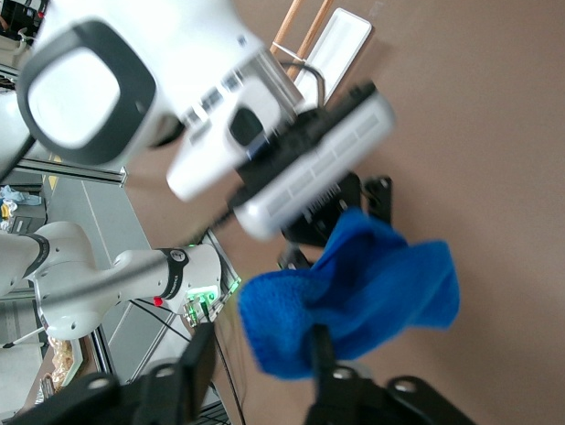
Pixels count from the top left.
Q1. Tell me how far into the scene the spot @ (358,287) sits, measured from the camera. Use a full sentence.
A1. The camera sees the spot @ (358,287) at a depth of 19.1 centimeters.

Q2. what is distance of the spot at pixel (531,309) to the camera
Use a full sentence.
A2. The photo places the spot at pixel (531,309) at a depth of 46.9 centimeters.

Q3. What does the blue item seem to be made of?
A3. It seems to be made of soft, fuzzy fabric.

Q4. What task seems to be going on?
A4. Robot arms handling a cloth

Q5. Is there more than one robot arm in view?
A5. Yes, more than one

